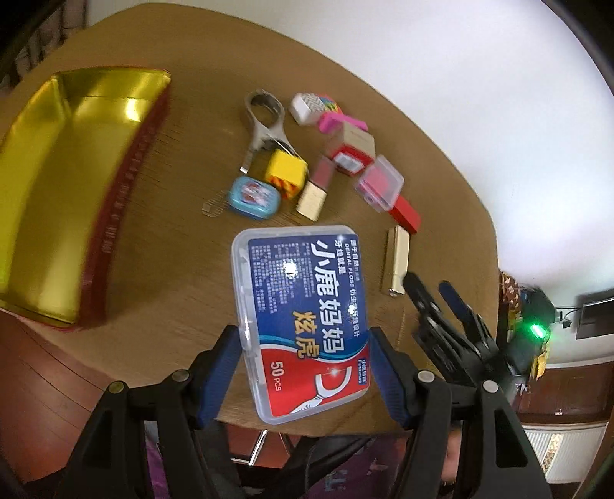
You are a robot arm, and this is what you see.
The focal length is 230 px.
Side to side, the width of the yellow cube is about 3.4 centimeters.
